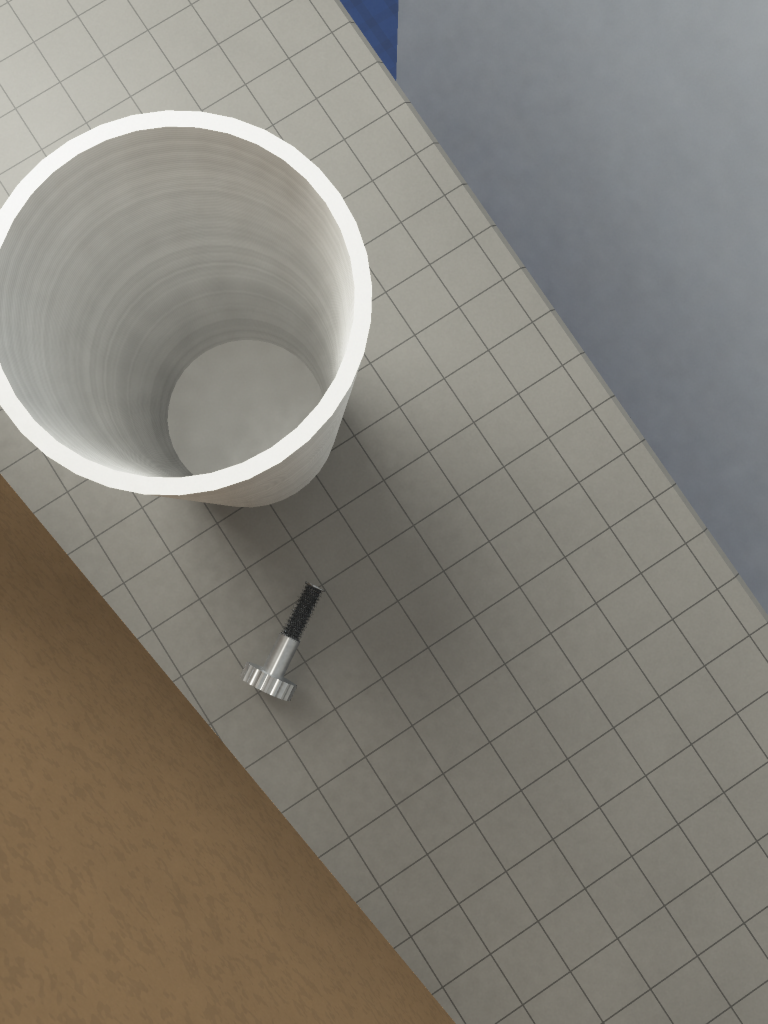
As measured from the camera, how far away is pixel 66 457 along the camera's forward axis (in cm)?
16.2

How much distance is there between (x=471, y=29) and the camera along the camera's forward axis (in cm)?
69.0

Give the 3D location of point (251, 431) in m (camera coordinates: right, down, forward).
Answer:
(-0.035, -0.022, 0.256)

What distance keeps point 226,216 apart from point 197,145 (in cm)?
2.4

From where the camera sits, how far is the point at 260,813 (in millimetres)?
229

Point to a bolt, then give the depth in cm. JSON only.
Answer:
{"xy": [283, 650], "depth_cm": 24.3}

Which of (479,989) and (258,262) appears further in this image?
(479,989)

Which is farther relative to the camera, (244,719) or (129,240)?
(244,719)

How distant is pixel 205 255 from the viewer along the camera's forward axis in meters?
0.214

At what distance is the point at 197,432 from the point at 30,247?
87 mm

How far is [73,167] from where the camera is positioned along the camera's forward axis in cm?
17.0

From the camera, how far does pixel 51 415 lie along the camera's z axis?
174 mm

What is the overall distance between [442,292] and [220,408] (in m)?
0.069

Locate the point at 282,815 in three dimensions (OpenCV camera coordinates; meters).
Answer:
(-0.026, 0.078, 0.247)

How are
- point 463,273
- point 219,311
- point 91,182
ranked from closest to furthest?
point 91,182 → point 219,311 → point 463,273

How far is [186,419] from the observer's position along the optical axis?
0.257 meters

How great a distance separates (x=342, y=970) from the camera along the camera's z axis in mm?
192

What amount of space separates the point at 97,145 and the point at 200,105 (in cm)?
11.5
